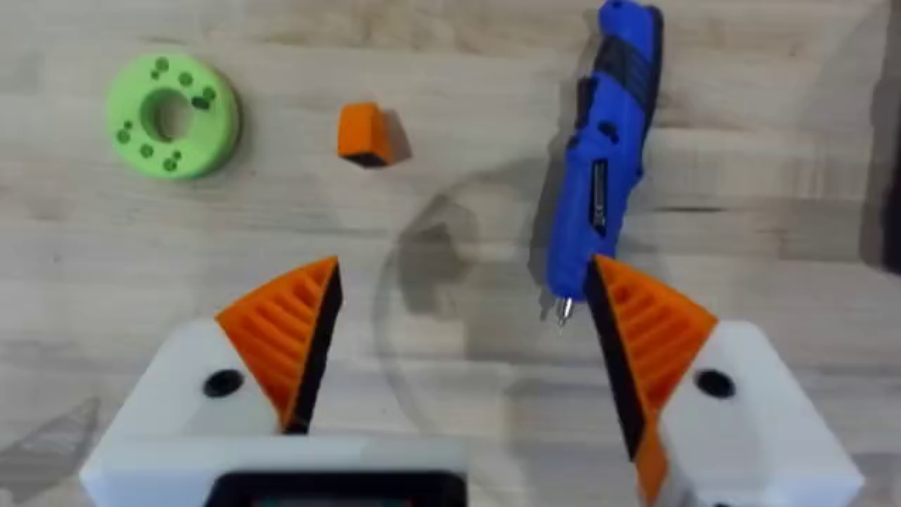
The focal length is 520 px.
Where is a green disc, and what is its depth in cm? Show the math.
Location: (173, 114)
Opposite edges: (106, 116), (241, 116)
Size in pixels = 241 - 106 = 135 px
Real size ≈ 9.2 cm
Distance from the camera = focal length · real size / size in pixels = 520 · 9.2 / 135 = 35.4 cm
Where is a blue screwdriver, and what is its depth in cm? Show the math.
Location: (606, 141)
Opposite edges: (565, 154), (642, 170)
Size in pixels = √((642 - 565)² + (170 - 154)²) = 79 px
Real size ≈ 5.3 cm
Distance from the camera = focal length · real size / size in pixels = 520 · 5.3 / 79 = 34.9 cm
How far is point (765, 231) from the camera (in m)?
0.382
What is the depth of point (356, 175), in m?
0.384
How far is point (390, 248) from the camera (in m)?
0.387
